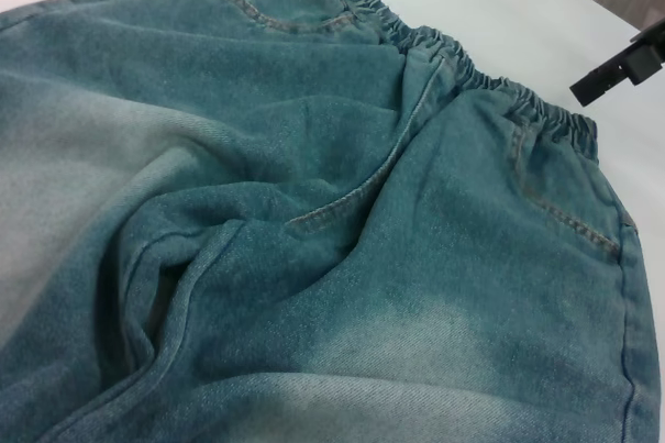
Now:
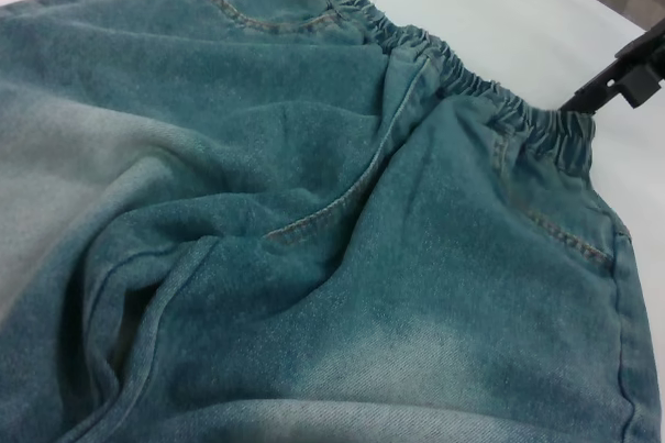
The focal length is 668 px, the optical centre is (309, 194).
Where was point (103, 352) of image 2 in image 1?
[139, 321]
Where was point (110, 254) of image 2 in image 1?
[144, 232]
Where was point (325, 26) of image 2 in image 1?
[343, 27]
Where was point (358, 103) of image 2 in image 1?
[376, 99]
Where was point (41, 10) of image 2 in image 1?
[72, 7]
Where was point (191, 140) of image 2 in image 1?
[218, 131]
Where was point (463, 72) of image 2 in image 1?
[474, 72]
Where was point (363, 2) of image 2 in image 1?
[378, 5]
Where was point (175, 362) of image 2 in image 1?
[202, 335]
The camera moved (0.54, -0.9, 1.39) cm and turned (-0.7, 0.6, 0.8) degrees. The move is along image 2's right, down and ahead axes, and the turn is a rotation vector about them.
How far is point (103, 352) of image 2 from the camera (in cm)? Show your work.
Same point in image 1: (139, 321)
Lens distortion: small
Without the rotation = (139, 321) rotated by (0.7, -0.6, -0.8) degrees = (134, 315)
Shift in y = 315 - 352 = -37 px
Pixels from centre = 315 - 194 = 121 px
Depth = (focal length * move down - pixels from centre * move ahead) / shift = (668 * (-0.9) - 121 * 1.39) / (-37) = (-601.2 - 168.19) / (-37) = -769.39 / (-37) = 20.8 cm
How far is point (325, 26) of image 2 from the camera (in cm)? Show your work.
Same point in image 1: (343, 27)
Lens distortion: small
Without the rotation = (343, 27) rotated by (0.7, -0.6, -0.8) degrees = (334, 18)
Shift in x = 334 - 325 = 9 px, too small to triangulate
Depth: about 43.0 cm
